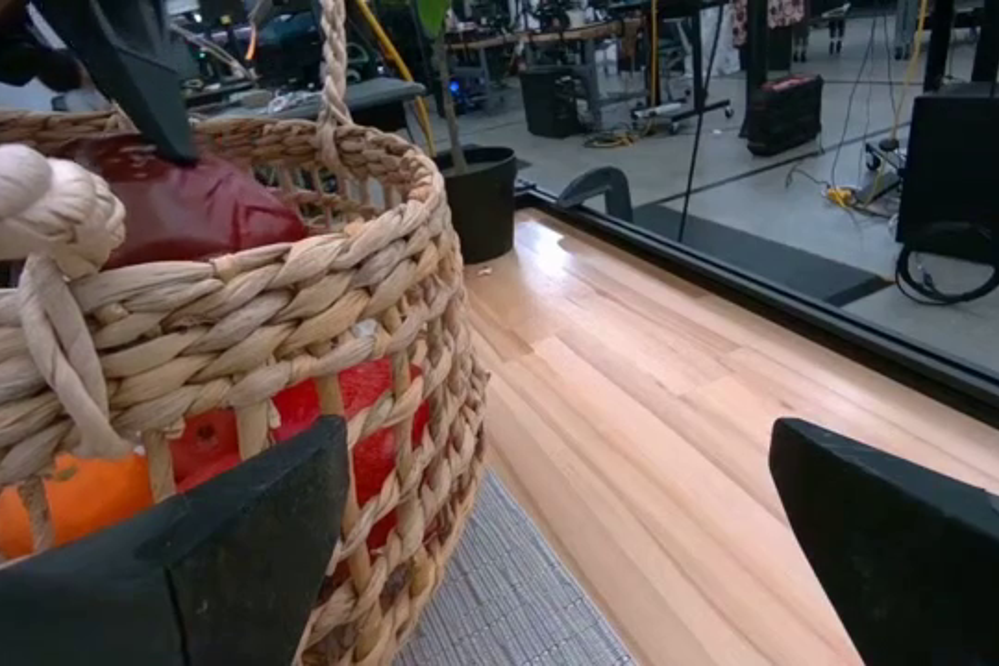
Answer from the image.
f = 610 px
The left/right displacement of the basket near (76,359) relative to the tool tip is 3.5 inches to the left.
